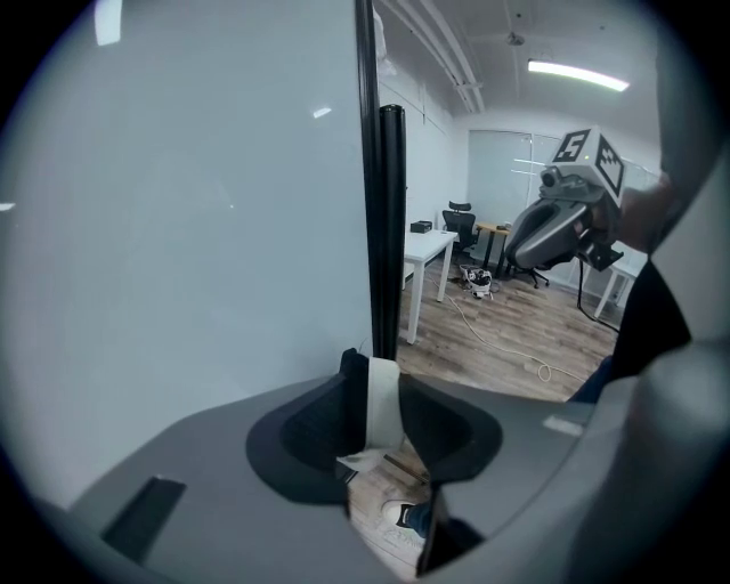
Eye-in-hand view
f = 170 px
Pick the nearer of the white eraser near (x=382, y=403) and the spot at (x=236, y=269). -> the spot at (x=236, y=269)
How much distance separates the camera from the black frame post near (x=388, y=217)? Give it in cm. -> 13.2 cm
Which of the spot at (x=359, y=208) and the spot at (x=438, y=149) is at the front, depth-wise? -> the spot at (x=359, y=208)
Measure how much further back the spot at (x=475, y=280) is relative to the spot at (x=278, y=340). Give it in cm. -> 192.2 cm
How far is the black frame post near (x=388, y=217) located from the white eraser near (x=382, y=403)? Give it in cm. -> 13.6 cm
